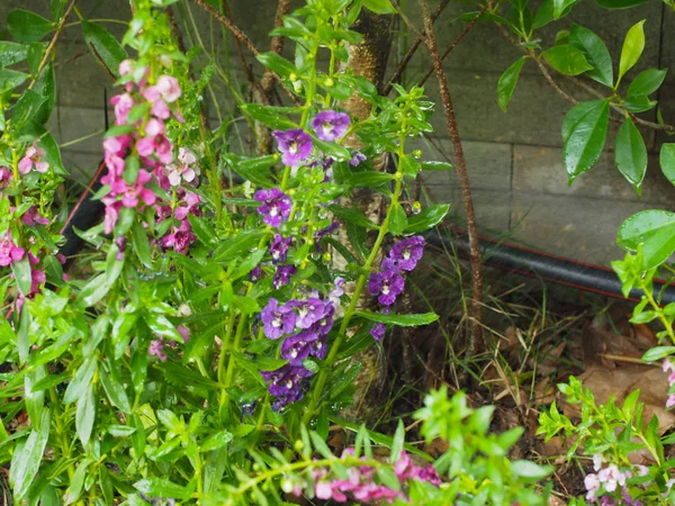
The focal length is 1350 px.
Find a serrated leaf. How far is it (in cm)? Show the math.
Location: (584, 136)
Endpoints: (570, 182), (594, 100)
Size in pixels = sqrt((594 - 570)^2 + (182 - 100)^2) = 85 px
Real size ≈ 7.2 cm
Depth = focal length * real size / size in pixels = 1350 * 7.2 / 85 = 114.4 cm
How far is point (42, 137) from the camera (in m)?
0.991
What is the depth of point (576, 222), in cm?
155.6
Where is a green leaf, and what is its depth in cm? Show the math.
Location: (30, 457)
Endpoints: (15, 499), (48, 410)
Size in pixels = sqrt((48 - 15)^2 + (499 - 410)^2) = 95 px
Real size ≈ 6.8 cm
Depth = focal length * real size / size in pixels = 1350 * 6.8 / 95 = 96.6 cm
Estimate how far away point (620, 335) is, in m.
1.434
